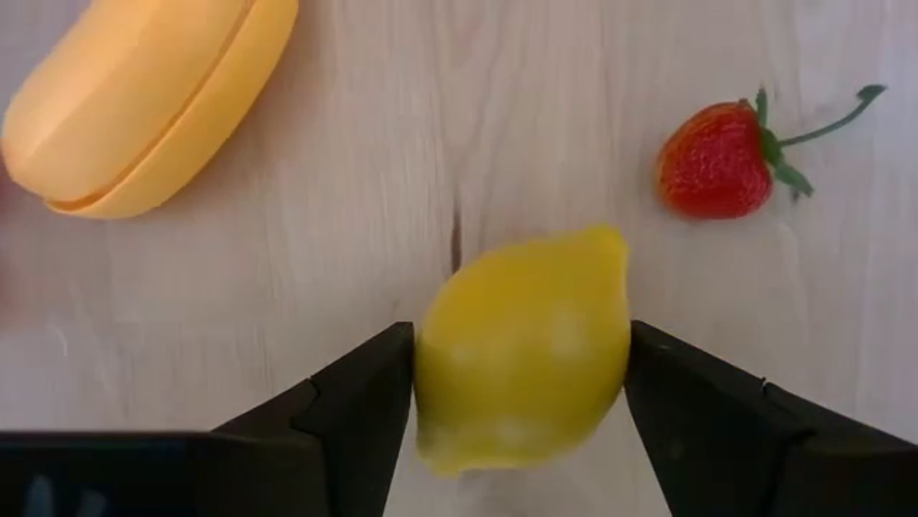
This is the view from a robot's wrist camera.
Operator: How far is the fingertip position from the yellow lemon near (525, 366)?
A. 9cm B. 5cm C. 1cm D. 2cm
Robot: D
